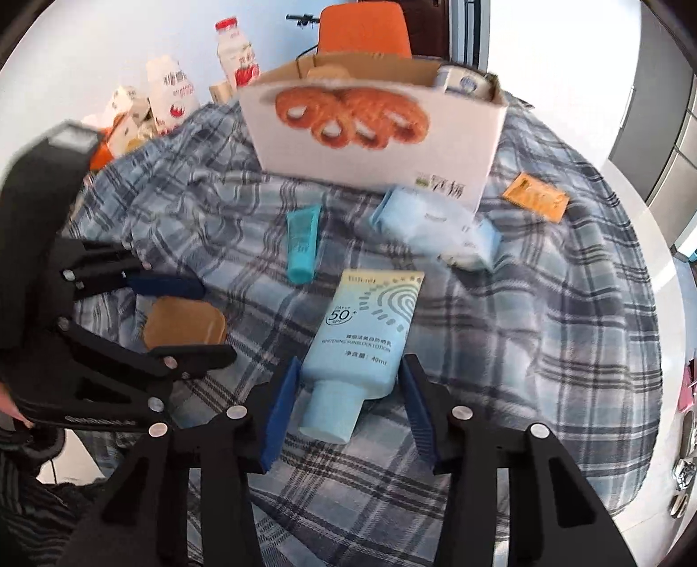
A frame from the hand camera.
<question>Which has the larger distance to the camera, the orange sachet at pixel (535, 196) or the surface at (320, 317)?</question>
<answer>orange sachet at pixel (535, 196)</answer>
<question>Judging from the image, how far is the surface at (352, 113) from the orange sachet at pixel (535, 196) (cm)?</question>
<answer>16.8</answer>
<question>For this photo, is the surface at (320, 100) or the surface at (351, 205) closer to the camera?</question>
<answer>surface at (320, 100)</answer>
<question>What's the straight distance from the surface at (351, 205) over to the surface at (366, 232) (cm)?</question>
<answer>3.0</answer>
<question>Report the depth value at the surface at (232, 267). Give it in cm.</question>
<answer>18.1</answer>
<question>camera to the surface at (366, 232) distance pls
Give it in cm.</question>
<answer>18.7</answer>
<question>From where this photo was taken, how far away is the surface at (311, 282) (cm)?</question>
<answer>17.4</answer>
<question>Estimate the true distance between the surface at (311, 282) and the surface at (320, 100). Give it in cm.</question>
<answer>12.6</answer>
